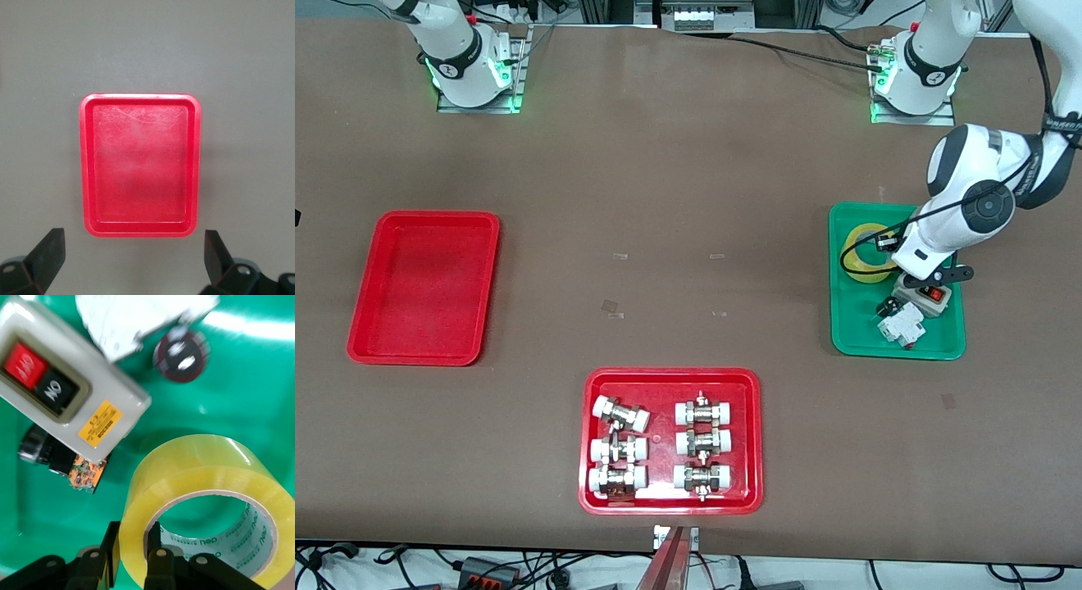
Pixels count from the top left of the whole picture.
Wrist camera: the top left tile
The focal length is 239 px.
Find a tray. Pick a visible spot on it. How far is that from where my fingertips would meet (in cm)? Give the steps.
Where the fingertips would meet: at (137, 234), depth: about 16.4 cm
Tray: at (86, 166), depth: about 53.8 cm
Forward = object depth - fingertip depth = 53.8 - 16.4 = 37.4 cm
Right of the fingertips: about -13.8 cm
Down from the fingertips: about -1.9 cm
Total distance = sqrt(forward^2 + right^2 + down^2) = sqrt(37.4^2 + (-13.8)^2 + (-1.9)^2) = 39.9 cm
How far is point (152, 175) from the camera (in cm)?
56.6
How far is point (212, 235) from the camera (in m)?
0.140
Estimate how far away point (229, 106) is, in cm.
54.2
